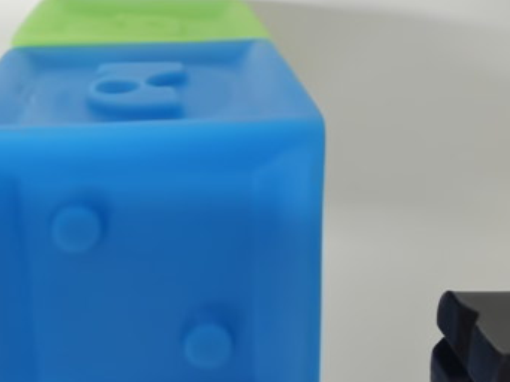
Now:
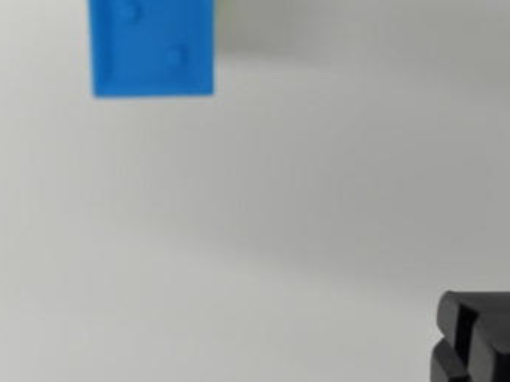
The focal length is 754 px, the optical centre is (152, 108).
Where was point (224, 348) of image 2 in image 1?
out of view
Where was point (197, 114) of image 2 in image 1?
hidden
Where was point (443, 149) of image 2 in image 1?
out of view
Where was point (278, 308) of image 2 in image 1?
out of view
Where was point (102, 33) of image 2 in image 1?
out of view
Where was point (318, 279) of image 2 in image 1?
out of view
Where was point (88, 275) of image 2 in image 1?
out of view
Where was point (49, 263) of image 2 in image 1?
out of view
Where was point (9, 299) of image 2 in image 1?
out of view
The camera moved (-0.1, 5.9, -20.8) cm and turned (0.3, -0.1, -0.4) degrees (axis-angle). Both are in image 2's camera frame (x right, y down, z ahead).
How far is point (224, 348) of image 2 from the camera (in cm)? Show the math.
Same point in image 1: out of view, so can't triangulate
Estimated depth ≈ 48.1 cm
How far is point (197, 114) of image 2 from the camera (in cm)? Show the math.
Same point in image 1: hidden, so can't triangulate
Estimated depth ≈ 43.6 cm
